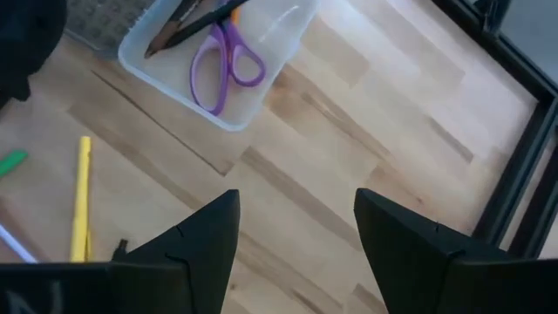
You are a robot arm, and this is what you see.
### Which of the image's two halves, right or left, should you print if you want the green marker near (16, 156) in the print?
Left.

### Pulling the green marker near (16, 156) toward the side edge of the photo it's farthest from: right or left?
Right.

